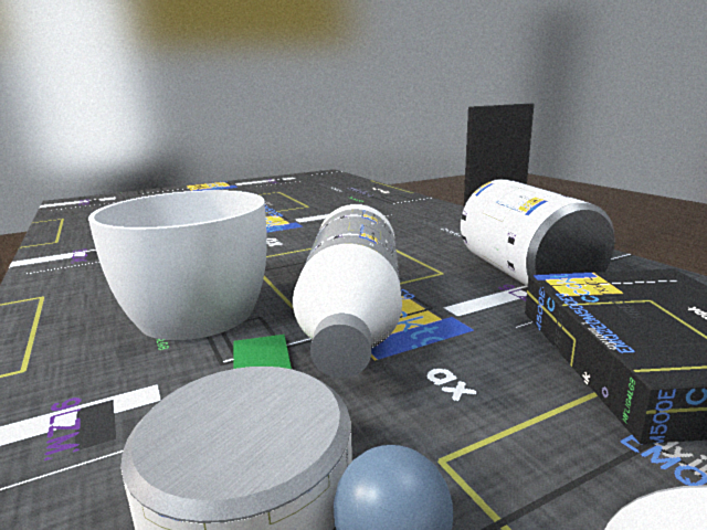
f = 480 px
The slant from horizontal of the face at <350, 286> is 30 deg.
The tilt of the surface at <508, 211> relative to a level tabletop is 49 deg.
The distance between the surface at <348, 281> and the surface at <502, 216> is 17.0 cm.
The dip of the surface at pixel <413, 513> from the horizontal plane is 50 deg.
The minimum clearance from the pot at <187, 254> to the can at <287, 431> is 9.1 cm.
